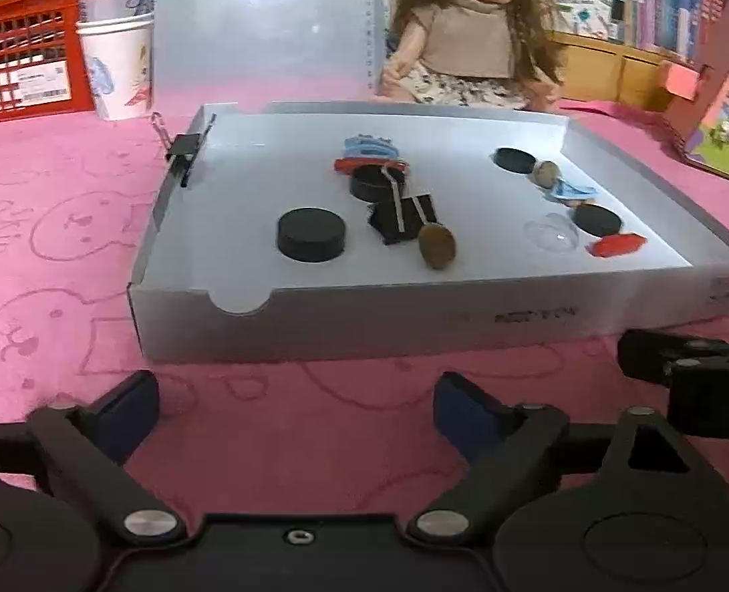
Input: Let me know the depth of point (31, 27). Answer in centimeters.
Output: About 37.0 centimeters
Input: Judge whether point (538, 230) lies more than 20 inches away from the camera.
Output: Nope
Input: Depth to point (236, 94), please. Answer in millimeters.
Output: About 422 millimeters
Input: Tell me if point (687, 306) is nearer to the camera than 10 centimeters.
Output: Nope
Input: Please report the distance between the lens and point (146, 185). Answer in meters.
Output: About 0.289 meters
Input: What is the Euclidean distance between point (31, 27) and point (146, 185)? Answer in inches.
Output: About 11.6 inches
